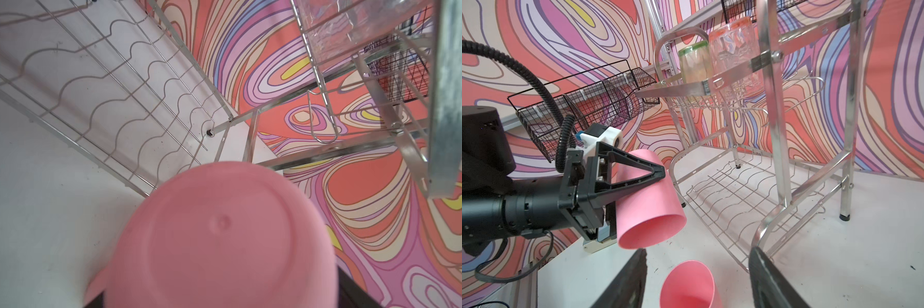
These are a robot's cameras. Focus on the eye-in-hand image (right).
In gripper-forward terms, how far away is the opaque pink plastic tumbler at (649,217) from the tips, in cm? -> ~7.0 cm
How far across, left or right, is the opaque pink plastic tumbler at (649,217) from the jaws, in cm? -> left 4.3 cm
